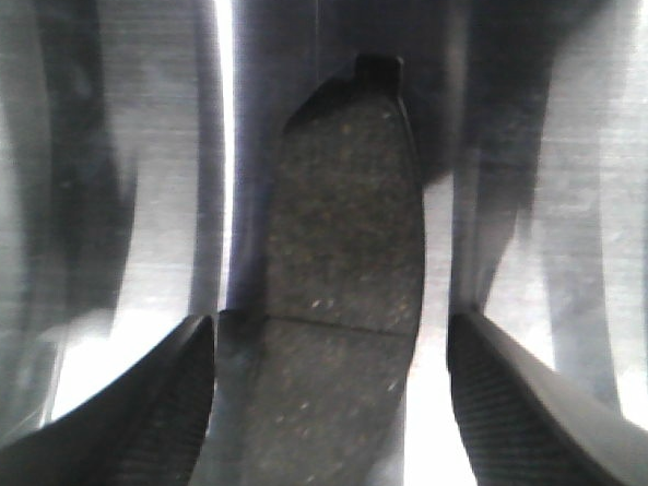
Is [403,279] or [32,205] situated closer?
[403,279]

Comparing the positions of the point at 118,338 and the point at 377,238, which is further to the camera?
the point at 118,338

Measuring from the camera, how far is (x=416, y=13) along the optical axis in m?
0.11

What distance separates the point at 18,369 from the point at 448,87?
0.445 feet

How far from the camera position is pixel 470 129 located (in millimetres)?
117

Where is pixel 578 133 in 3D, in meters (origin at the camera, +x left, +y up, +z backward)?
(-0.055, 0.024, -0.116)

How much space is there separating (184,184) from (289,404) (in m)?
0.06

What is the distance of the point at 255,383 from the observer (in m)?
0.13

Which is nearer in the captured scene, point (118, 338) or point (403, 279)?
point (403, 279)

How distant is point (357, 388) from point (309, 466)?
0.03 m

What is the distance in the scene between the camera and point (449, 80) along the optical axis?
0.376 feet

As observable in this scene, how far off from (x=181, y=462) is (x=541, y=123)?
9.7 cm

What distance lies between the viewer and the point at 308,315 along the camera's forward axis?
4.72 inches

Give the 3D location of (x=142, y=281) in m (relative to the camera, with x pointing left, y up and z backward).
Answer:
(0.047, -0.010, -0.142)

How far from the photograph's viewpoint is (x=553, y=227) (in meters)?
0.12

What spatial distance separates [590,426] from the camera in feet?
0.25

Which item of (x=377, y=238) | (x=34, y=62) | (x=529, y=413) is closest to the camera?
(x=529, y=413)

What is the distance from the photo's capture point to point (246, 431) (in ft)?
0.42

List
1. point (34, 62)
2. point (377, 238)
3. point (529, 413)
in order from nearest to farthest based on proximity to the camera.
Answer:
point (529, 413)
point (377, 238)
point (34, 62)

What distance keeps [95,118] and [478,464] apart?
114mm

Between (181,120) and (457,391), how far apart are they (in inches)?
3.42

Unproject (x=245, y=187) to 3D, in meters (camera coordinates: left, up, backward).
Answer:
(0.019, 0.013, -0.130)

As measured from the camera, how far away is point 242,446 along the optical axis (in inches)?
5.41
